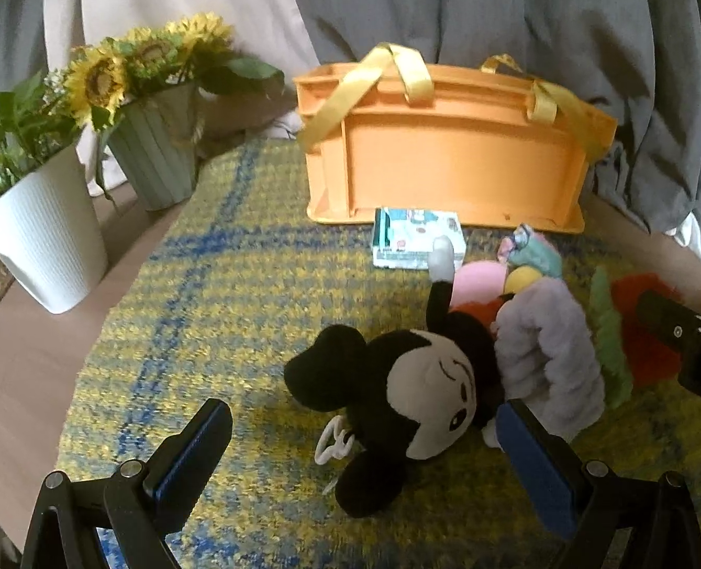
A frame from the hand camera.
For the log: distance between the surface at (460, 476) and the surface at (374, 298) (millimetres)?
134 mm or so.

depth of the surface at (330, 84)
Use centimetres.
I'd estimate 20.7 cm.

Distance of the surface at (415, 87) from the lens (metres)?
Roughly 0.197 m.

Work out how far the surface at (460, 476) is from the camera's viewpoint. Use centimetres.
Roughly 13.4 cm.

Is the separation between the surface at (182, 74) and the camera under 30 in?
Yes.

